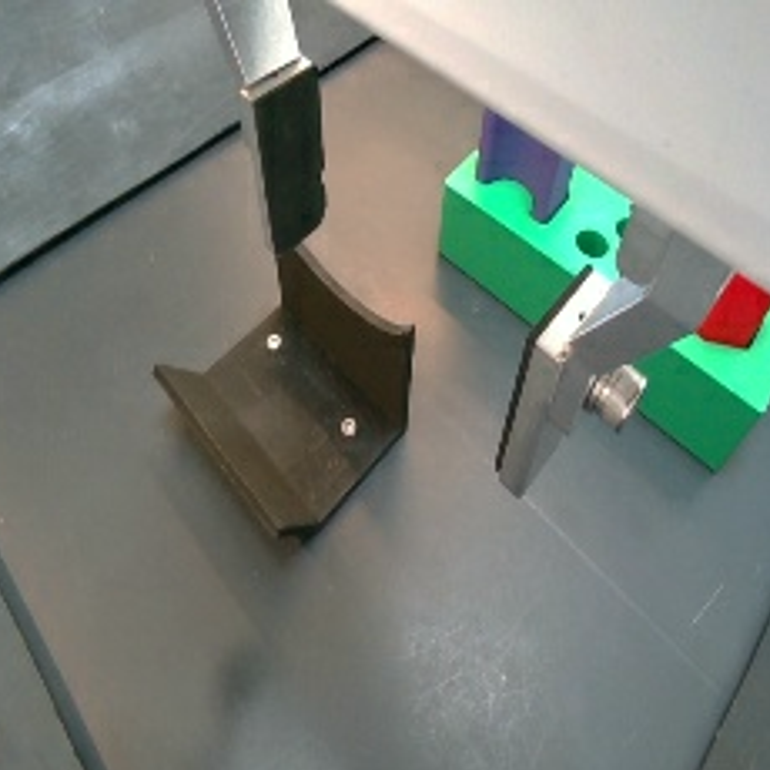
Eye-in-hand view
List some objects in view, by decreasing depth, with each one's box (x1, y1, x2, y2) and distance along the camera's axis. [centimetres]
1. green block: [442, 154, 629, 325]; 37.2 cm
2. purple plastic part: [475, 110, 572, 224]; 36.1 cm
3. black plastic bracket: [154, 248, 415, 536]; 34.6 cm

